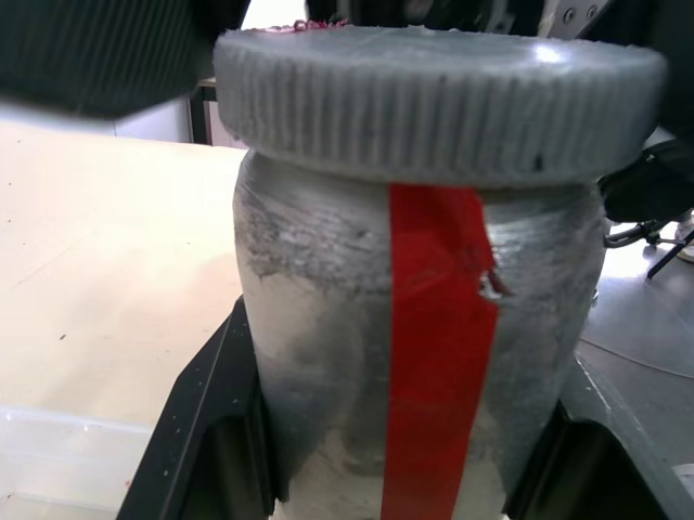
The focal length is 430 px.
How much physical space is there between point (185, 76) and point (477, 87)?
0.041m

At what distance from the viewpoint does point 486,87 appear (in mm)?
47

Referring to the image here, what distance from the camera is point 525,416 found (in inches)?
2.27

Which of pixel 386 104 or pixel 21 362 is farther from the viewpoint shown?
pixel 21 362

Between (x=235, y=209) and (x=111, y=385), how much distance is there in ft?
0.814

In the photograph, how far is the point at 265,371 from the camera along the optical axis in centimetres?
6.1

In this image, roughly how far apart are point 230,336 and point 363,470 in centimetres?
2.9

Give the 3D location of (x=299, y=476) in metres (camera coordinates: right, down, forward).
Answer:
(-0.007, 0.032, 0.064)

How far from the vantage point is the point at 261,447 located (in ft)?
0.205

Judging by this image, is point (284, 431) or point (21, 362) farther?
point (21, 362)

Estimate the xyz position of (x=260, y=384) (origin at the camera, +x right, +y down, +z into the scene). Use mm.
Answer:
(-13, 18, 63)

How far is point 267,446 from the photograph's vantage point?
65 mm

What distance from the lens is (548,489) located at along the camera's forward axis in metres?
0.062

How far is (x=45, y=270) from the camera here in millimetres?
363

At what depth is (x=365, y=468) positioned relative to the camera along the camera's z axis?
0.194ft

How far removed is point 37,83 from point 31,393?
27.4 cm

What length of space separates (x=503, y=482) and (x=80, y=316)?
0.333 m

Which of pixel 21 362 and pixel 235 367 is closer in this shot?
pixel 235 367

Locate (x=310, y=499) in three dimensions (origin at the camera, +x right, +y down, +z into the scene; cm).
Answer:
(-0.5, 3.6, 6.4)

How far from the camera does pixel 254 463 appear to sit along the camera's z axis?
0.202 feet
